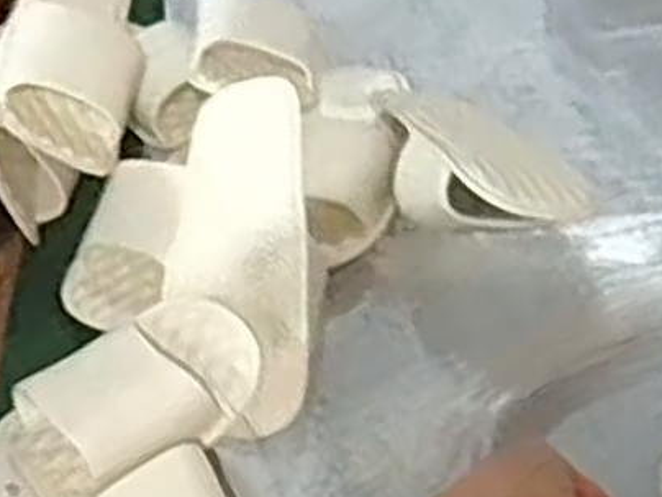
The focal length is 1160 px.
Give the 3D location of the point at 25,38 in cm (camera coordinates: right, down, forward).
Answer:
(-21.0, -14.4, 77.8)

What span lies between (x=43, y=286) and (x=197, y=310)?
0.152 metres

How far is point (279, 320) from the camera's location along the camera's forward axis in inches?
26.02

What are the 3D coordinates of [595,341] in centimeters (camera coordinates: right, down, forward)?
(14.7, 5.2, 67.6)

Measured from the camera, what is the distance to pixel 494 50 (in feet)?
2.996

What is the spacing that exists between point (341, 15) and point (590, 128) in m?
0.260

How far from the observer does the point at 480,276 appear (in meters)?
0.721

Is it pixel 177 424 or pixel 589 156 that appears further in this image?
pixel 589 156

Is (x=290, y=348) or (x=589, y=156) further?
(x=589, y=156)

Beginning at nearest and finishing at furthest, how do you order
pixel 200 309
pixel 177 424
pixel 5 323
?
pixel 177 424
pixel 200 309
pixel 5 323

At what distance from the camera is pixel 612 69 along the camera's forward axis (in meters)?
0.875

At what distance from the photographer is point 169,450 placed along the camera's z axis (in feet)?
1.921

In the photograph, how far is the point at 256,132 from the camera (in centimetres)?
72.6

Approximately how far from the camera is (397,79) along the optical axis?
87.6 cm

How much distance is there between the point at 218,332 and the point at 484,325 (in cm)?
16.0

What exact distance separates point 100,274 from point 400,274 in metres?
0.193

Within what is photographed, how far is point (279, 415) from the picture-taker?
638 millimetres

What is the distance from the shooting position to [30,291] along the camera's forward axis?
2.498 feet

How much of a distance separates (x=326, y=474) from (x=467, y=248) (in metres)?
0.185

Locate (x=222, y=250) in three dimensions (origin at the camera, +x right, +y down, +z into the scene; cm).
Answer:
(-6.6, 0.1, 70.0)

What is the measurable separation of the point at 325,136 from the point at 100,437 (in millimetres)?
308

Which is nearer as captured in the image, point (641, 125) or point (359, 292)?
point (359, 292)

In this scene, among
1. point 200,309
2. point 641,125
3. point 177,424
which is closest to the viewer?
point 177,424
